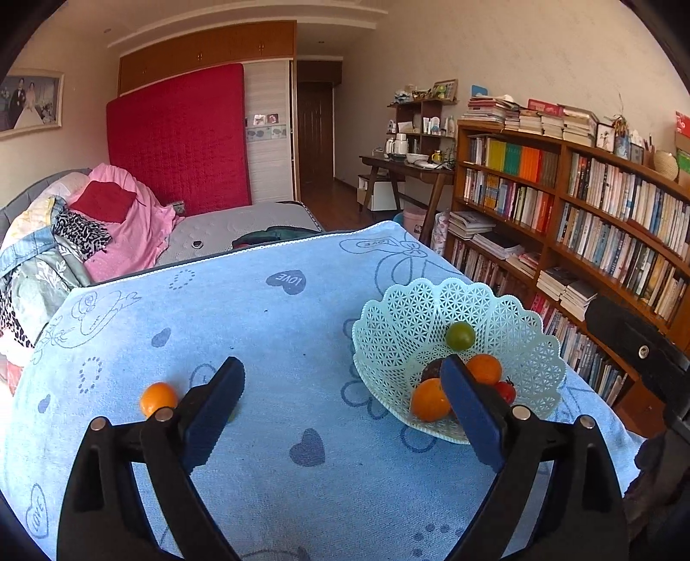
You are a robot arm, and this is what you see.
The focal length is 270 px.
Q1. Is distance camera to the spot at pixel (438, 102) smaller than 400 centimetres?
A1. Yes

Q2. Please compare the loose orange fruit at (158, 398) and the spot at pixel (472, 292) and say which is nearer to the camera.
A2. The loose orange fruit at (158, 398)

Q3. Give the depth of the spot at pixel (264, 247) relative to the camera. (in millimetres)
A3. Roughly 545 millimetres

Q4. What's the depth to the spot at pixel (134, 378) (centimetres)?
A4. Roughly 23.4 centimetres

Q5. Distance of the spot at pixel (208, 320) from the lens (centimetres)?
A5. Roughly 33.7 centimetres

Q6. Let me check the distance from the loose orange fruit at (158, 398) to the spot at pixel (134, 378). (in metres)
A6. Roughly 0.084 metres

